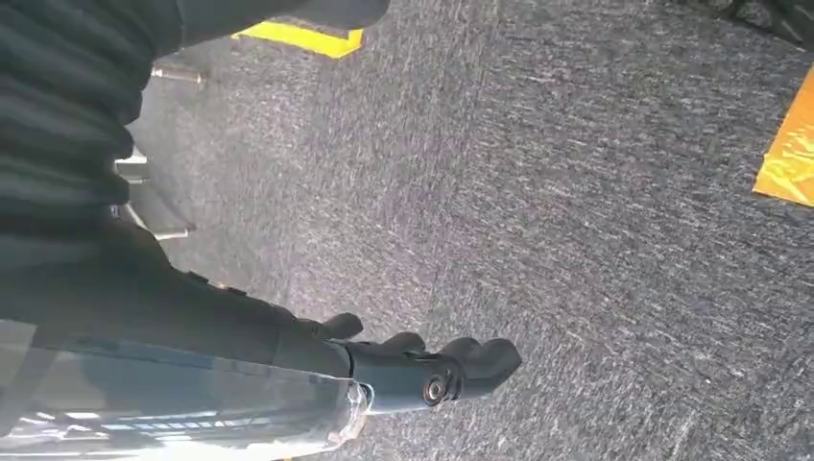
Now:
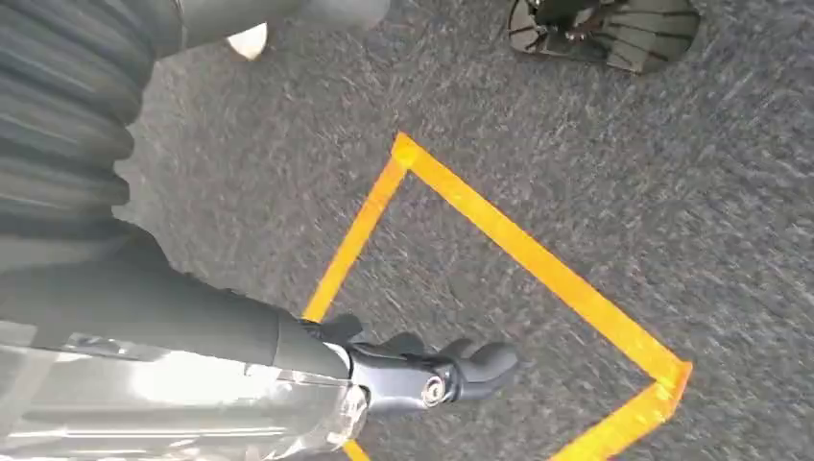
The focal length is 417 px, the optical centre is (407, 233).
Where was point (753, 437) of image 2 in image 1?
out of view
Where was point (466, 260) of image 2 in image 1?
[573, 191]
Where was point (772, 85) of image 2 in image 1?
out of view
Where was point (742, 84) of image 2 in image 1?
out of view
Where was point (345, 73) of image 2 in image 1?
out of view
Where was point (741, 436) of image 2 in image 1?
out of view
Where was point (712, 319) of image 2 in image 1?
out of view
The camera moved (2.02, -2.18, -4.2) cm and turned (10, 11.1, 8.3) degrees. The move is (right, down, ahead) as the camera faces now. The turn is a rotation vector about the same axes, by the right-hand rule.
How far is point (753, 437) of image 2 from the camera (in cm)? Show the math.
In image 1: out of view, so can't triangulate
Estimated depth ≈ 53.0 cm
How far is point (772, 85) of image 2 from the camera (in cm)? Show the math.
In image 1: out of view, so can't triangulate
Estimated depth ≈ 49.1 cm
